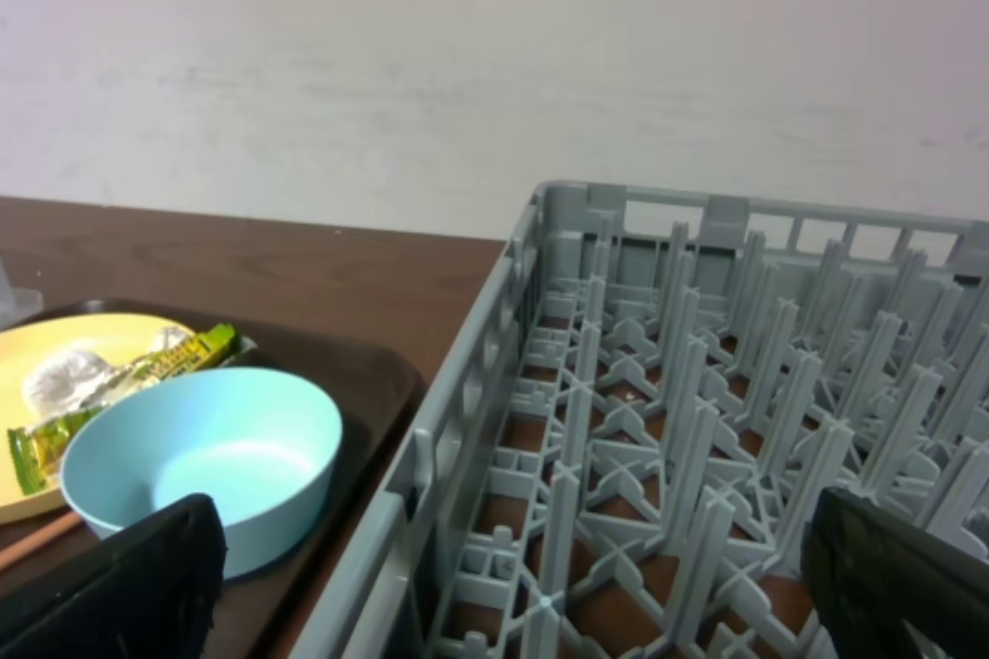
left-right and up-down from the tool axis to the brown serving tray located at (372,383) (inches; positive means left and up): (3.6, -5.2)
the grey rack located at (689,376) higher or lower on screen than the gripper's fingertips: higher
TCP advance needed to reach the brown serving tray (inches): 11.0
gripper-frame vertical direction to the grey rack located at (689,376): down
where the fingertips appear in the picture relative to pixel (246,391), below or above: below
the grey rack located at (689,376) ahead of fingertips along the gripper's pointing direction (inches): 7.5
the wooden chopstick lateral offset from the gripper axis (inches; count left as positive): 8.7
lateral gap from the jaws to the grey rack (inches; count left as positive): -3.6
